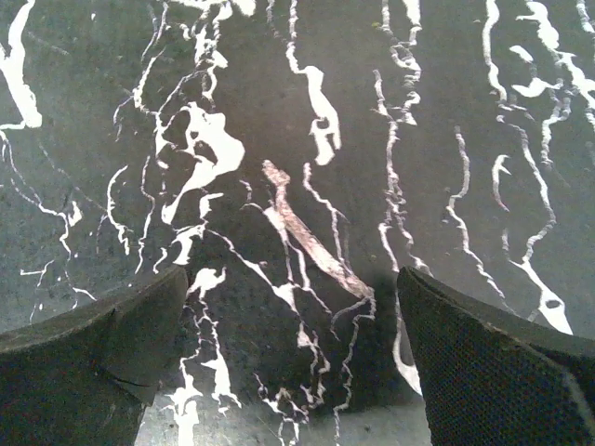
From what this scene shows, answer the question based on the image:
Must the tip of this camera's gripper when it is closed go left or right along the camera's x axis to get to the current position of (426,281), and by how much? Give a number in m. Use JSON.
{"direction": "right", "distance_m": 0.046}

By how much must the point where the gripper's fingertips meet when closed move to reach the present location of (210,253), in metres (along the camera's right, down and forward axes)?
(-0.035, -0.008, 0.008)

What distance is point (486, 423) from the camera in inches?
3.20

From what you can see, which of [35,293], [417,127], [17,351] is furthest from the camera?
[417,127]

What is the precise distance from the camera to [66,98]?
17.1 centimetres

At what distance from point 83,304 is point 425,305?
0.14 m

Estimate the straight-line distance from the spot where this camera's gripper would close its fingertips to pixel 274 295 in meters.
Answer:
0.01

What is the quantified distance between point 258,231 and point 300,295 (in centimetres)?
3.3

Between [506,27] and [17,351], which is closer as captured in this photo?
[17,351]

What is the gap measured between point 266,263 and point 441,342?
7.7 cm

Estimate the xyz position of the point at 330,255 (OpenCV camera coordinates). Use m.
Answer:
(0.014, 0.012, 0.159)

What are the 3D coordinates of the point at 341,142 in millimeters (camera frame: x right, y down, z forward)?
(20, -40, 172)

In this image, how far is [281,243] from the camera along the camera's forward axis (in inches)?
6.27

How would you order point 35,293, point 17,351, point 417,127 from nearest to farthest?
point 17,351
point 35,293
point 417,127

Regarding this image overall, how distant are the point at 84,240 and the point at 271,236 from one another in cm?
8.1

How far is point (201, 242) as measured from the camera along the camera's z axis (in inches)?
6.22

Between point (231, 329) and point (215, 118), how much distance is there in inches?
3.80

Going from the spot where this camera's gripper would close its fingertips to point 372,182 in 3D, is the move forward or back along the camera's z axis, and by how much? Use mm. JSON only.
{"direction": "forward", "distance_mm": 19}

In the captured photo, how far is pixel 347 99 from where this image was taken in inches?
6.97

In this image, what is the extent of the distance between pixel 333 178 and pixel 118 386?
11.6 cm

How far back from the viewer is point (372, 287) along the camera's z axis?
0.16m

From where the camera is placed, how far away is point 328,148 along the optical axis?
0.560ft

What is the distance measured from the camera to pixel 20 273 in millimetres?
152

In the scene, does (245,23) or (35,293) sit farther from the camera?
(245,23)

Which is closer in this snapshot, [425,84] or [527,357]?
[527,357]

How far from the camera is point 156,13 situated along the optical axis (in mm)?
184

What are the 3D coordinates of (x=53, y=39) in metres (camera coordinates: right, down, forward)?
(-0.121, -0.093, 0.178)
